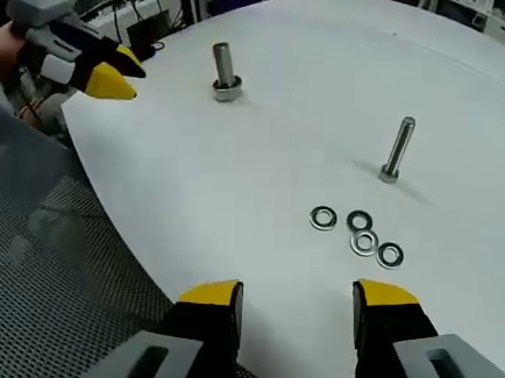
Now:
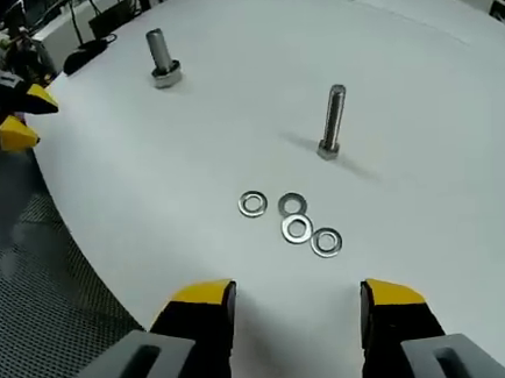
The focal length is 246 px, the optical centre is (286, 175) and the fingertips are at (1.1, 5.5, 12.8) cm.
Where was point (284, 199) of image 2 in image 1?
[352, 215]
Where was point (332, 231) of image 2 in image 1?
[395, 247]
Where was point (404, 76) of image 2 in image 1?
[446, 111]
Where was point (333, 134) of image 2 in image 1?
[396, 160]
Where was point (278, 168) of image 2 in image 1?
[344, 187]
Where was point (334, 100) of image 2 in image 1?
[405, 130]
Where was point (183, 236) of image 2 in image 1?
[252, 244]
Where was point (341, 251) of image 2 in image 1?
[401, 265]
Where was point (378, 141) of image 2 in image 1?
[429, 169]
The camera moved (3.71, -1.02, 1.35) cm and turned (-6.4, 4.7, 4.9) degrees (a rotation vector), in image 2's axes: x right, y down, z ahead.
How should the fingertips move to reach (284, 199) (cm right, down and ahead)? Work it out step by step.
Match in image 1: (352, 215)
Lens distortion: small
With the camera's turn undone = (352, 215) rotated by (6.4, -4.7, -4.9) degrees = (332, 182)
Shift in x = 332 - 284 = 48 px
Pixels from centre = 332 - 286 = 46 px
Depth = (focal length * move right - pixels from centre * move ahead) / shift = (246 * 3.71 - 46 * 1.35) / 48 = (912.66 - 62.1) / 48 = 850.56 / 48 = 17.7 cm
Right of the camera = (x - centre x) * depth / focal length = (284 - 286) * 17.7 / 246 = -0.1 cm
Down from the camera = (y - centre y) * depth / focal length = (199 - 175) * 17.7 / 246 = 1.7 cm
From the fingertips = (right, down, depth) - fingertips = (-0.1, 1.7, 17.7) - (1.1, 5.5, 12.8) = (-1.2, -3.8, 4.9) cm
Would closing now pinch that exact spot? no
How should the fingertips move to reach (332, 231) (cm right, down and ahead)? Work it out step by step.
Match in image 1: (395, 247)
Lens distortion: too large to triangulate
Depth by eye: about 15.6 cm
Right of the camera: about 3.0 cm
Down from the camera: about 3.7 cm
From the fingertips = (right, down, depth) - fingertips = (3.0, 3.7, 15.6) - (1.1, 5.5, 12.8) = (1.9, -1.8, 2.8) cm
Would closing now pinch that exact spot? no
